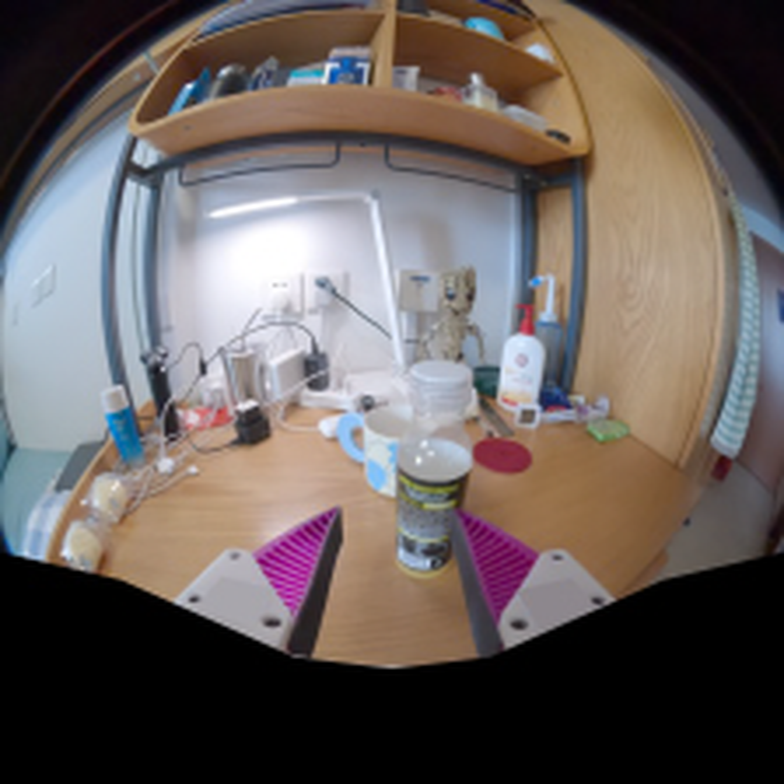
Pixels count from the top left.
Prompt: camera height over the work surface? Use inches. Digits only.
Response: 9.5

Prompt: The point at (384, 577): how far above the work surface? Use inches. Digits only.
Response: 0.0

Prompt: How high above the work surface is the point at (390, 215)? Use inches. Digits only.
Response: 14.4

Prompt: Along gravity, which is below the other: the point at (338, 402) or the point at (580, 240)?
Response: point at (338, 402)

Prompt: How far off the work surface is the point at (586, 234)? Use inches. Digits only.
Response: 14.2

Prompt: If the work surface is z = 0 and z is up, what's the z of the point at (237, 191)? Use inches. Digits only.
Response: 17.3

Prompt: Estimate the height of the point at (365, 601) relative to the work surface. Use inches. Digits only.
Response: 0.0

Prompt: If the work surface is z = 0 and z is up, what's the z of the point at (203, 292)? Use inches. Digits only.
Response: 9.0

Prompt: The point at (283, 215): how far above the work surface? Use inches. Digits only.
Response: 14.5

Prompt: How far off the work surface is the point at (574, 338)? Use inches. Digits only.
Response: 5.3

